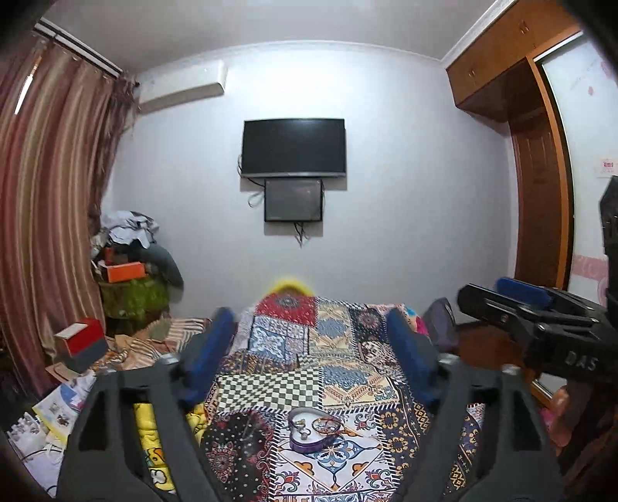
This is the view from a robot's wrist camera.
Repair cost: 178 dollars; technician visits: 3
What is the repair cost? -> The repair cost is 178 dollars.
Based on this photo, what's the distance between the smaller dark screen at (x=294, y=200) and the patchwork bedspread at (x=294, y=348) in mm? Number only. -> 1042
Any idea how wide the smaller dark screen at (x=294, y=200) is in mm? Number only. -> 389
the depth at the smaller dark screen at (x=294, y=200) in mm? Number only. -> 1579
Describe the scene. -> A colorful patchwork cover is spread out in a room with pale walls, with a small heart-shaped item lying on it. Two dark screens hang on the far wall, with an air conditioner to their left and a striped curtain at the side. Black gripper parts with blue pads reach in from the bottom, and wooden cabinets stand on the right.
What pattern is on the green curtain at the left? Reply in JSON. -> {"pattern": "vertical stripes", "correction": "the curtain is reddish-brown and beige, not green"}
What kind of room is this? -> Apparently a bedroom
